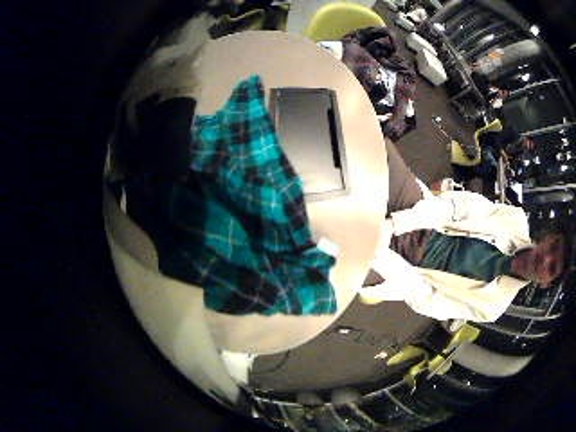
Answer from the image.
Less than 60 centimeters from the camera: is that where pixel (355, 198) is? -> Yep
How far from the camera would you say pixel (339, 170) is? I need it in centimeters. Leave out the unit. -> 24.3
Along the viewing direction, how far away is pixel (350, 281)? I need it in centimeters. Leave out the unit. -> 23.1
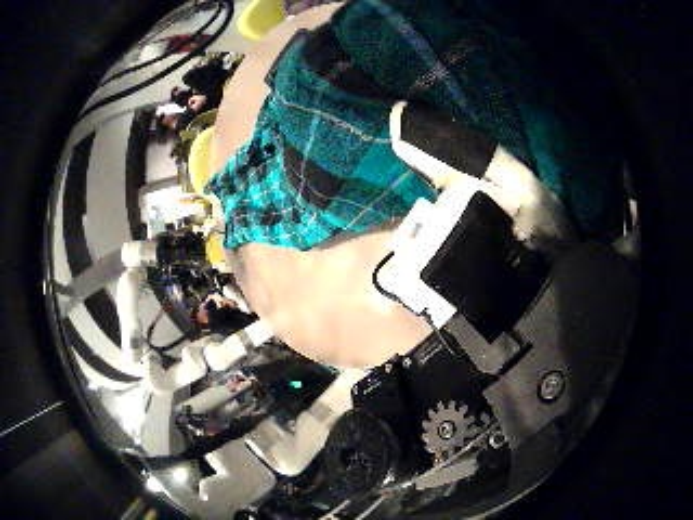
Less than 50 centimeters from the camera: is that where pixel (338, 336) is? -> Yep
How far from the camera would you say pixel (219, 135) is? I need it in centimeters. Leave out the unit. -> 39.2
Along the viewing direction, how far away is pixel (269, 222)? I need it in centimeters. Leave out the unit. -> 28.0
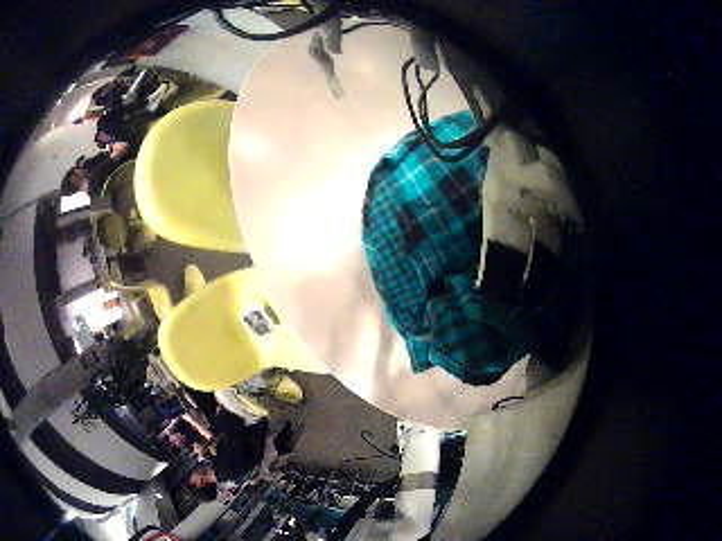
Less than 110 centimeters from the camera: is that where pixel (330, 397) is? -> Nope
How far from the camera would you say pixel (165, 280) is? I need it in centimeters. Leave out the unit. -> 211.2
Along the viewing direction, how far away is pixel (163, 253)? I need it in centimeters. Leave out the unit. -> 191.2
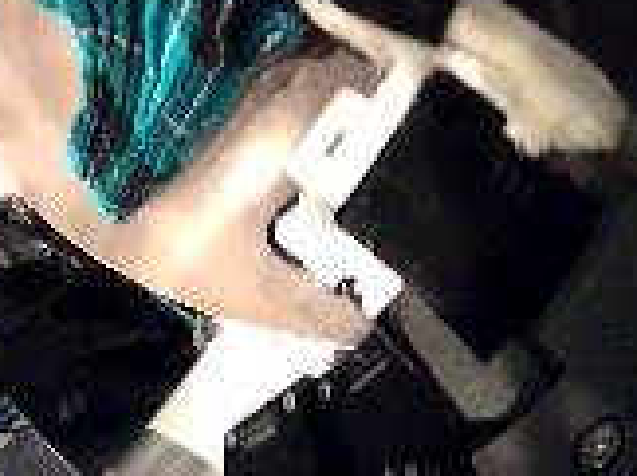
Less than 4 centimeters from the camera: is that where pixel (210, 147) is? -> Nope
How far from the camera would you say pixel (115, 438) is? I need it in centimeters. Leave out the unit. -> 24.3
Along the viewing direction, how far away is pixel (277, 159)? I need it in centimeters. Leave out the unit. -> 9.5
